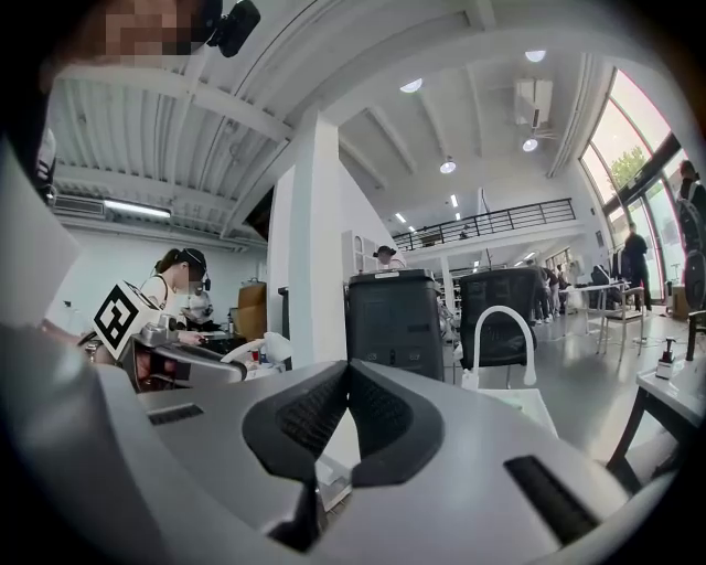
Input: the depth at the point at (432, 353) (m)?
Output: ~0.829 m
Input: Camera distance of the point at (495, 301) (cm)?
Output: ~81.2 cm
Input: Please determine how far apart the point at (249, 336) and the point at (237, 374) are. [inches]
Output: ~68.8 in
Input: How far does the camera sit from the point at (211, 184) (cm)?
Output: ~182.6 cm
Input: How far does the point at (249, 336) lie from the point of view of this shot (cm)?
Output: ~152.5 cm
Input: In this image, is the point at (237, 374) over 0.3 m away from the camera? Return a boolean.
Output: False
